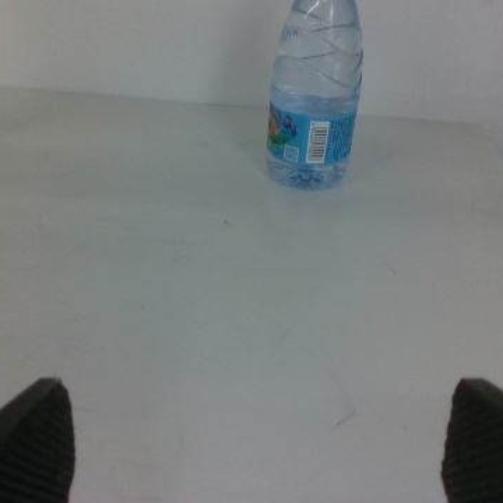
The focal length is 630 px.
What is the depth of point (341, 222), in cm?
44.4
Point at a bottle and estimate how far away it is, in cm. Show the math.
Pixel: (316, 83)
Edge pixels: (271, 90), (359, 96)
Apparent size = √((359 − 271)² + (96 − 90)²) = 88 px
Real size ≈ 6.3 cm
Distance from the camera = focal length × real size / apparent size = 630 × 6.3 / 88 = 45.1 cm
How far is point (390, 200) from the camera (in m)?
0.477
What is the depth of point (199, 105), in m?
0.620
